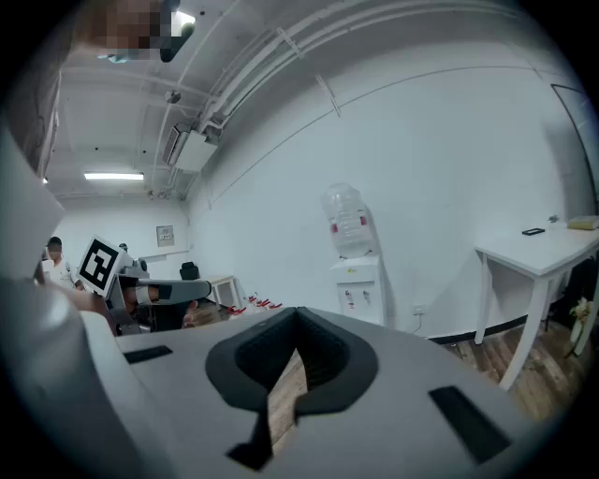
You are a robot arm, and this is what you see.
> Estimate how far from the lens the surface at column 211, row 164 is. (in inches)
96 in
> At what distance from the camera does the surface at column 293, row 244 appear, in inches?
56 in
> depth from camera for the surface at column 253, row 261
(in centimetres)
182 cm
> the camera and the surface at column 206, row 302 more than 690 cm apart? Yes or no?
no
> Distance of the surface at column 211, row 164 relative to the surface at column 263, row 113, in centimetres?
160 cm
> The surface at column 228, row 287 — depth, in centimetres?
221 cm
